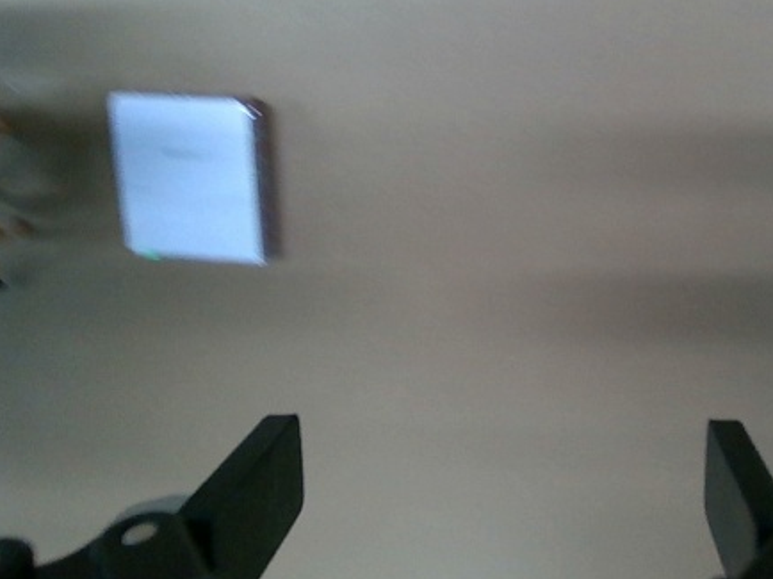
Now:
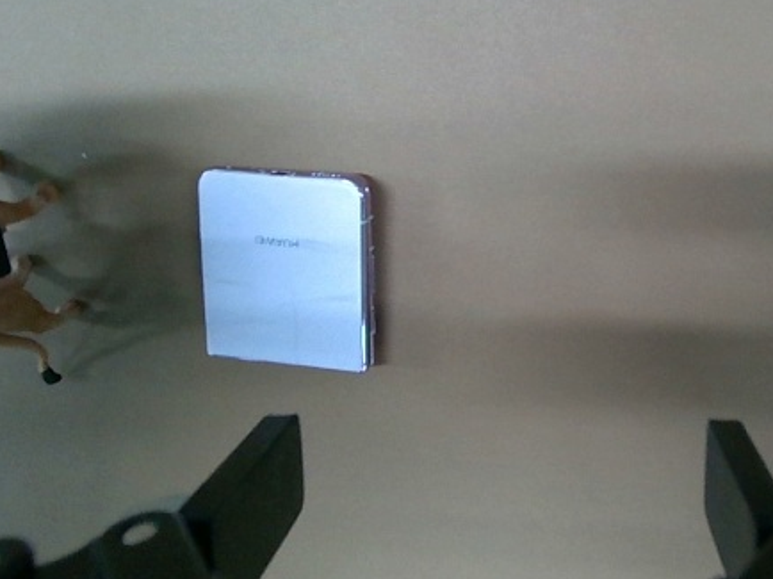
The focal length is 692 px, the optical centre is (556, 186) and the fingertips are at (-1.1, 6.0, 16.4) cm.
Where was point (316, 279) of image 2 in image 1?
[217, 188]
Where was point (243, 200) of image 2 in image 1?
[149, 122]
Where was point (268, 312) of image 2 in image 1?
[177, 217]
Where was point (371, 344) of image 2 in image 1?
[268, 241]
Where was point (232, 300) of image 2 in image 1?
[146, 207]
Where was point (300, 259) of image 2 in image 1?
[202, 171]
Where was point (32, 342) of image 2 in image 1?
out of view
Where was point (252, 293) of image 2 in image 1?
[163, 201]
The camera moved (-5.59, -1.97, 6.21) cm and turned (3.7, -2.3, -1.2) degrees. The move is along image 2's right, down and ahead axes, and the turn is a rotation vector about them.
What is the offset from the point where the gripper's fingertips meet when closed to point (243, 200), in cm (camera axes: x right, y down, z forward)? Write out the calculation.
Same point in image 1: (149, 122)
Lens distortion: small
Corrected for the turn = (149, 122) rotated by (-3.7, 2.3, 1.2) degrees = (188, 160)
Disparity in x = 188 − 243 = -55 px
Pixels from centre = 188 − 556 = -368 px
Depth = (focal length × move right − pixels from centre × move ahead) ÷ disparity = (692 × (-5.59) − (-368) × 6.21) ÷ (-55) = (-3868.28 − (-2285.28)) ÷ (-55) = -1583 ÷ (-55) = 28.8 cm
Right of the camera = (x − centre x) × depth ÷ focal length = (243 − 556) × 28.8 ÷ 692 = -13.0 cm
Down from the camera = (y − centre y) × depth ÷ focal length = (200 − 186) × 28.8 ÷ 692 = 0.6 cm
Offset = (right, down, depth) − fingertips = (-13.0, 0.6, 28.8) − (-1.1, 6.0, 16.4) = (-11.9, -5.4, 12.4) cm
Between the fingers? no
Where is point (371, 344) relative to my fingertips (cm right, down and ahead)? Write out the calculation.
Same point in image 1: (268, 241)
Lens distortion: small
Corrected for the turn = (268, 241) rotated by (-3.7, 2.3, 1.2) degrees = (297, 279)
Disparity in x = 297 − 371 = -74 px
Pixels from centre = 297 − 556 = -259 px
Depth = (focal length × move right − pixels from centre × move ahead) ÷ disparity = (692 × (-5.59) − (-259) × 6.21) ÷ (-74) = (-3868.28 − (-1608.39)) ÷ (-74) = -2259.89 ÷ (-74) = 30.5 cm
Right of the camera = (x − centre x) × depth ÷ focal length = (371 − 556) × 30.5 ÷ 692 = -8.2 cm
Down from the camera = (y − centre y) × depth ÷ focal length = (344 − 186) × 30.5 ÷ 692 = 7.0 cm
Offset = (right, down, depth) − fingertips = (-8.2, 7.0, 30.5) − (-1.1, 6.0, 16.4) = (-7.1, 1.0, 14.1) cm
Between the fingers? no
